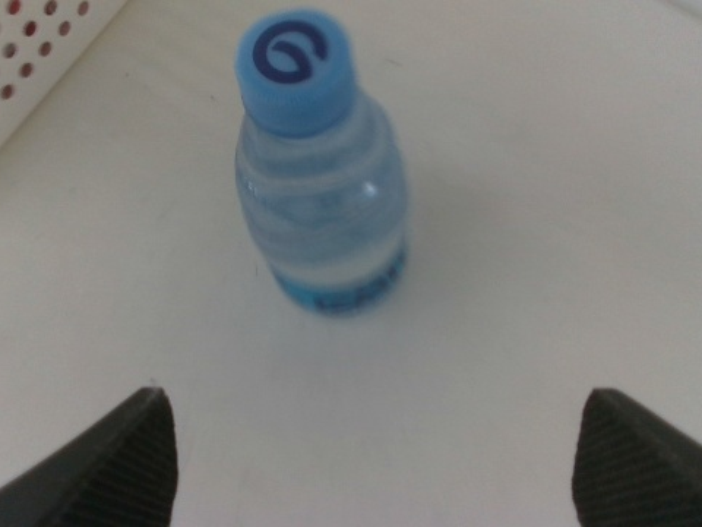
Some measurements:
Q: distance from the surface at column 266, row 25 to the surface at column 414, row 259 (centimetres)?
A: Approximately 16.0 cm
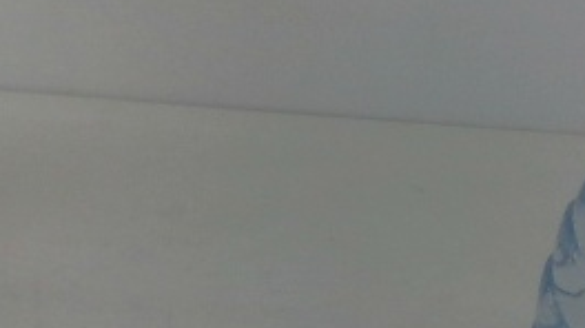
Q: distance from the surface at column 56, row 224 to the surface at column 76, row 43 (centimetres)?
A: Approximately 19.0 cm
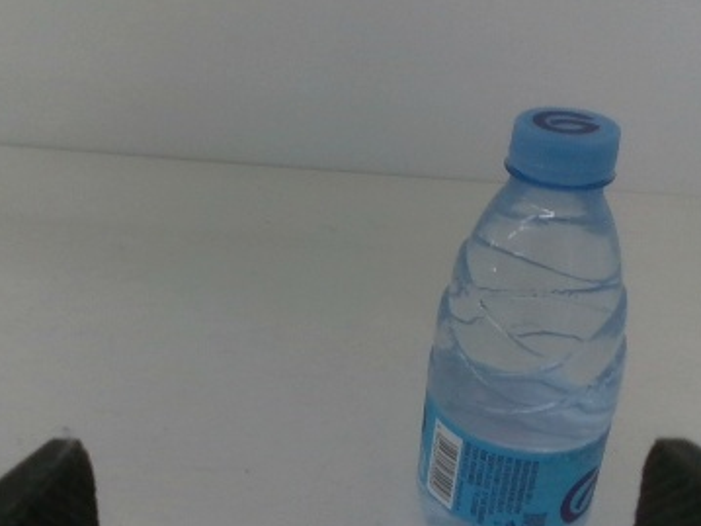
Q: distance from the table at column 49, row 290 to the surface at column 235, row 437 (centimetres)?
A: Approximately 15.5 cm
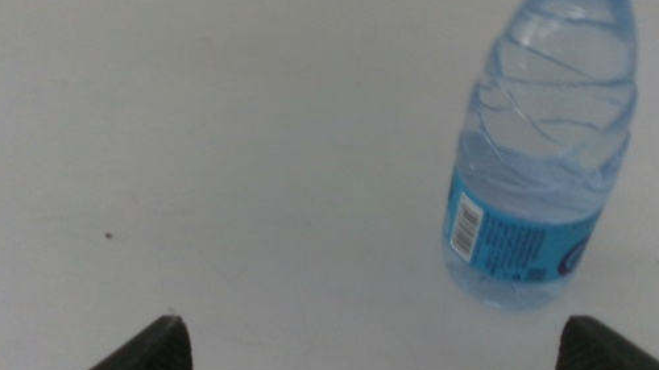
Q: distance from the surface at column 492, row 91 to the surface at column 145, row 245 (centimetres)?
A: Approximately 18.4 cm
